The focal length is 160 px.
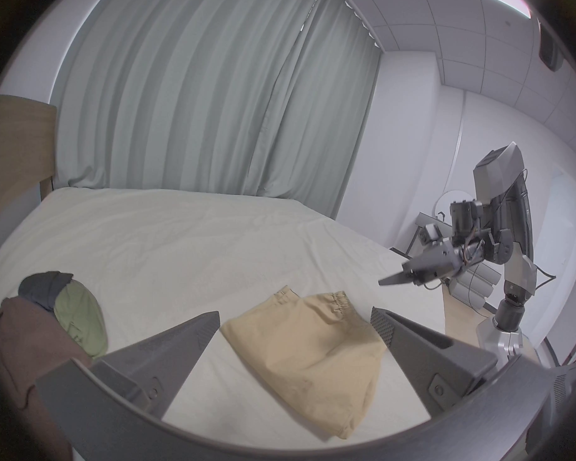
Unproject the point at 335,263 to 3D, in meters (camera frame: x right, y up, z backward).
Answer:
(0.181, -0.127, -0.601)

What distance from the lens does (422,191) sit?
69.87 inches

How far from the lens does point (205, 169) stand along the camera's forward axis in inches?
40.88

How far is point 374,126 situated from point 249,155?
1685mm

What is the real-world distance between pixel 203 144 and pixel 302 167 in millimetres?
927

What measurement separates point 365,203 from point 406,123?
1.158 metres

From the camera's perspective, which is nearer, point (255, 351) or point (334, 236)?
point (255, 351)

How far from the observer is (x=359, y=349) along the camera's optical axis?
23.7 cm

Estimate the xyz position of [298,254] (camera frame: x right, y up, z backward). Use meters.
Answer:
(0.040, -0.089, -0.599)

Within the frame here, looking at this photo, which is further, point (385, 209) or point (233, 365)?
point (385, 209)

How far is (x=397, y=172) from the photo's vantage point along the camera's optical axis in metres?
1.671

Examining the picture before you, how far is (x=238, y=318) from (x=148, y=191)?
97.4cm

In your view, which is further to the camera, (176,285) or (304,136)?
(304,136)

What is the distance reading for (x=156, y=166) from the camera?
0.820 metres

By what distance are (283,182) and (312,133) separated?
1.823 ft

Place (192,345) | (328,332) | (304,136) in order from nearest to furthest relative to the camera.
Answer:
(192,345), (328,332), (304,136)

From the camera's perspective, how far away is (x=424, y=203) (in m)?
1.776

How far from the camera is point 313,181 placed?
1739 mm

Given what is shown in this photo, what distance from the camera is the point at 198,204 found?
2.674 ft

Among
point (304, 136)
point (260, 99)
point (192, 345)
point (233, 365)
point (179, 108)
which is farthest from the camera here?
point (304, 136)

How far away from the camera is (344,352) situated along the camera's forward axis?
0.233m

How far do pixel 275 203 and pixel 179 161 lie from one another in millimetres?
772

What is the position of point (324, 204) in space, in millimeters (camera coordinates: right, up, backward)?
(465, 334, -2016)
